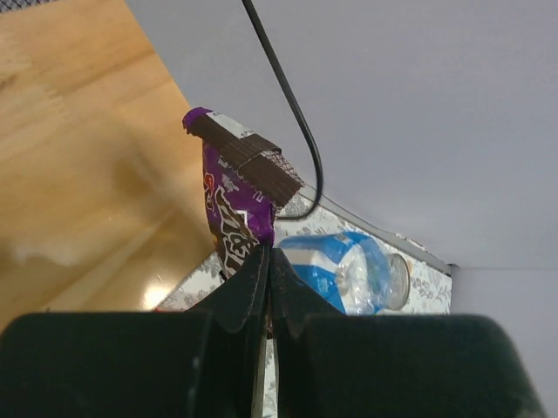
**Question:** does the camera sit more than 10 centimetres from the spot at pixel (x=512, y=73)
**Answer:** yes

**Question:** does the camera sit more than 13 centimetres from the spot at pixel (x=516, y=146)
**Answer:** yes

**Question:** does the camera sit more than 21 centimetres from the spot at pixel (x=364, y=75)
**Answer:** yes

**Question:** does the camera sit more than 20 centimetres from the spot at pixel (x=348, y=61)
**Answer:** yes

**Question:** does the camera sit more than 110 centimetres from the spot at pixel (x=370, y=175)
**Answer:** no

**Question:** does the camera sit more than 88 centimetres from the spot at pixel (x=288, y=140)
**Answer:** no

